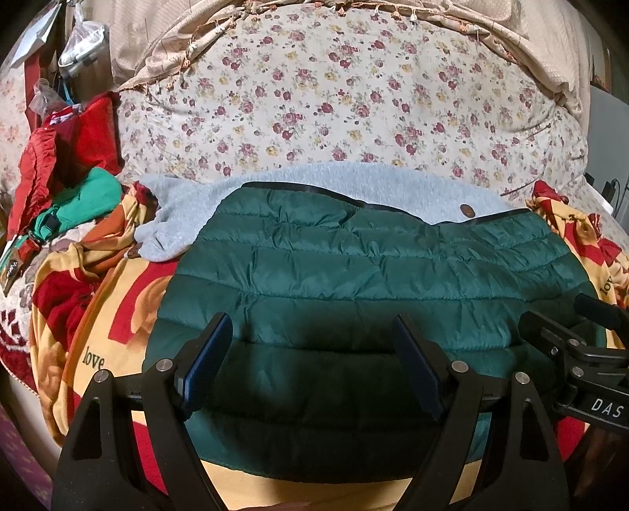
Depth of the surface at (341, 226) from the viewer?
a) 40.5 centimeters b) 73.1 centimeters c) 22.4 centimeters
Answer: c
I need to know which is nearer the camera, the surface at (116, 262) or the surface at (335, 321).
a) the surface at (335, 321) b) the surface at (116, 262)
Answer: a
the depth at the surface at (230, 108)?
a) 47.5 centimeters b) 96.9 centimeters
Answer: a
Which one is closer to the lens, the surface at (162, 282) or the surface at (293, 240), in this image?
a) the surface at (293, 240) b) the surface at (162, 282)
Answer: a
